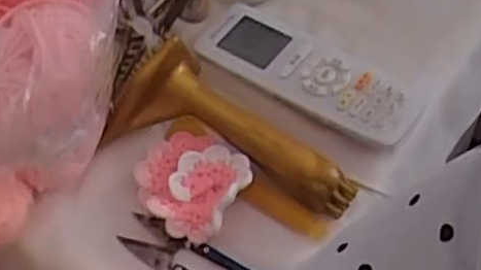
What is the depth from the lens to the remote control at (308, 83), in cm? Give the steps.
Edge pixels: (211, 26), (410, 127)
True span across the view ≈ 14.5 cm
Span in pixels = √((410 - 211)² + (127 - 26)²) = 223 px
Focal length ≈ 750 px
Distance = focal length · true span / span in pixels = 750 · 14.5 / 223 = 48.8 cm
